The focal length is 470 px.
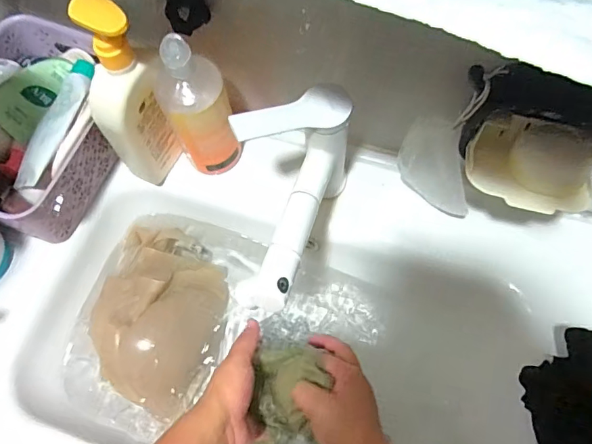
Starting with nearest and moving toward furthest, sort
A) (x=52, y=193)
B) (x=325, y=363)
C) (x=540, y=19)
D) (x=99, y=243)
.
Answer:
(x=540, y=19)
(x=325, y=363)
(x=52, y=193)
(x=99, y=243)

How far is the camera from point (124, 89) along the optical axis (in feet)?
1.477

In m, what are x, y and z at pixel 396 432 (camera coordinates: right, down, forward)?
(0.116, 0.244, 0.550)

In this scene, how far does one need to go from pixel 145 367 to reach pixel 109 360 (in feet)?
0.132

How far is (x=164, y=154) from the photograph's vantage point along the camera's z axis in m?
0.560

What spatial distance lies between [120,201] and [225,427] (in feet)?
1.061

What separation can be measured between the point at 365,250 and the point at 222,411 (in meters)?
0.266

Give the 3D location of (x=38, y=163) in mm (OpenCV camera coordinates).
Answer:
(-264, -60, 483)

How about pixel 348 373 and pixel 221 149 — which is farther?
pixel 221 149

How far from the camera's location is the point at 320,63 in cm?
54.8

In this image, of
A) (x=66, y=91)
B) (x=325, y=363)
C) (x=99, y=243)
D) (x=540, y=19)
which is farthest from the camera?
(x=99, y=243)

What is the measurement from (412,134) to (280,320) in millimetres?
271

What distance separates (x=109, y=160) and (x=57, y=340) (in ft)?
0.715

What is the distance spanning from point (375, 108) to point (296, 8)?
14.6 cm

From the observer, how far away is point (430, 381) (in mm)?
548

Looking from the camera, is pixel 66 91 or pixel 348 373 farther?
pixel 66 91

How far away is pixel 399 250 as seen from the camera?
58.2 cm

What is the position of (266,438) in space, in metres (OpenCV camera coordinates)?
(-0.031, 0.224, 0.490)

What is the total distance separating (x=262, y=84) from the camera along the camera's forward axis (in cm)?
55.6

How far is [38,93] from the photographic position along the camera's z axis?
0.529 metres

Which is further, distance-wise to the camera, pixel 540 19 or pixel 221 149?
pixel 221 149

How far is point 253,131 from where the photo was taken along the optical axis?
38.8cm

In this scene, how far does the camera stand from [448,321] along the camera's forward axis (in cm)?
55.4
